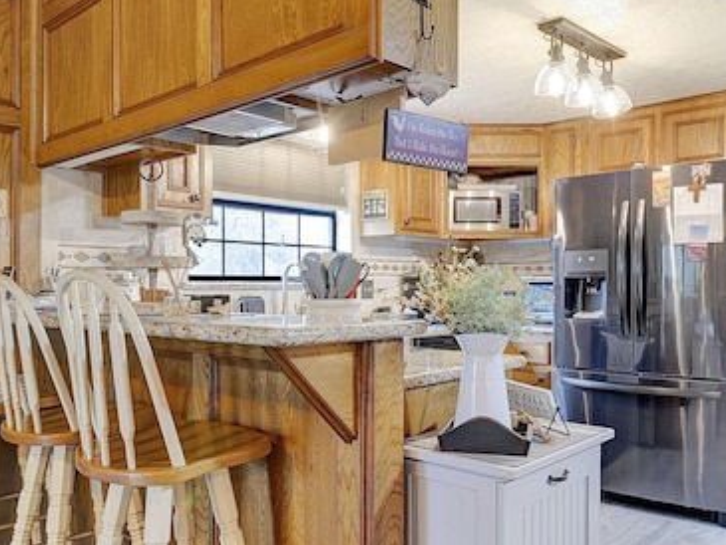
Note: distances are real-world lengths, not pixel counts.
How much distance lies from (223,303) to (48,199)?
3.84 feet

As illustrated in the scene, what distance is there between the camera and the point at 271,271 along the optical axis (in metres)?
4.17

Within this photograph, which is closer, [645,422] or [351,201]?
[645,422]

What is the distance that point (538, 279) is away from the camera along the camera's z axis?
4.90 metres

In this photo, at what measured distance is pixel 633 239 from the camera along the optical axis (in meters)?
3.50

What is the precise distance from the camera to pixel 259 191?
4.00m

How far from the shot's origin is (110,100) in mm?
2239

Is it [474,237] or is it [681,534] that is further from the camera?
[474,237]

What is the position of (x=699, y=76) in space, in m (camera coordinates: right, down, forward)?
(1.81, -1.05, 3.64)

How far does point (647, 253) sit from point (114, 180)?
2.61 meters

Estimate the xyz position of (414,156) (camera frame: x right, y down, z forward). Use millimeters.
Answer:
(135, -299, 1747)

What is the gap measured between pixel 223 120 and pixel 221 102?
0.23m

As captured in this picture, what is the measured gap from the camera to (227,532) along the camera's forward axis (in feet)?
5.05

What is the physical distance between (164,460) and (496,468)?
0.74 meters

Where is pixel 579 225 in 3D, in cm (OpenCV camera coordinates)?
(121, -25, 372)

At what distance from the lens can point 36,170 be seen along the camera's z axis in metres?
2.68

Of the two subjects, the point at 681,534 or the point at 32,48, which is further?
the point at 681,534

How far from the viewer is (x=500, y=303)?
1.59m

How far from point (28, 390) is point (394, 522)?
102 cm

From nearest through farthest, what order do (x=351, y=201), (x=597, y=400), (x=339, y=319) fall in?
(x=339, y=319) < (x=597, y=400) < (x=351, y=201)

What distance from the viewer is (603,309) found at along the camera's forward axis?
3.60 metres

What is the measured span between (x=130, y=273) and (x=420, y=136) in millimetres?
1523

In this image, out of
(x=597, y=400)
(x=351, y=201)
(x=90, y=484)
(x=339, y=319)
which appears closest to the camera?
(x=339, y=319)
